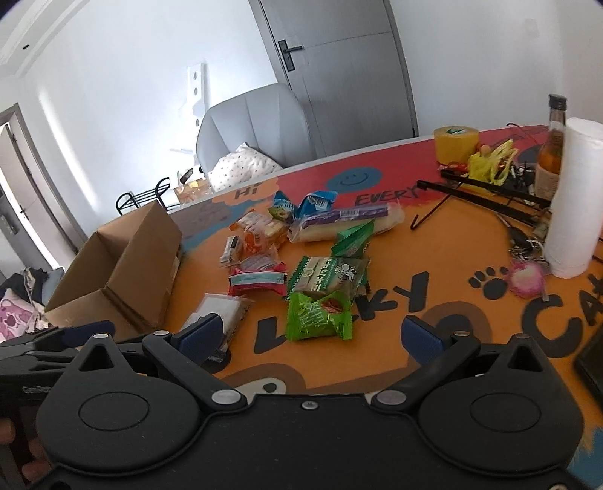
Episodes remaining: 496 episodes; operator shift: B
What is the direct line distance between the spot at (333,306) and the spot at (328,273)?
1.5 inches

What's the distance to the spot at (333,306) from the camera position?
9.6 inches

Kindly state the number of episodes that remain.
496 episodes

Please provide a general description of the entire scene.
A black gripper extends over a colourful, mostly orange table printed with letters and cartoon designs. Several wrapped packets lie near the middle, with an open brown box to the left and a white roll, a bottle and assorted items to the right. A grey chair, white walls and a grey door are visible in the background.

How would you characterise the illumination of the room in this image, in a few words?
Bright, with a slightly hazy appearance.

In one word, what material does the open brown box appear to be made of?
Cardboard

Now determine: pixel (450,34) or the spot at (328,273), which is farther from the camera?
pixel (450,34)

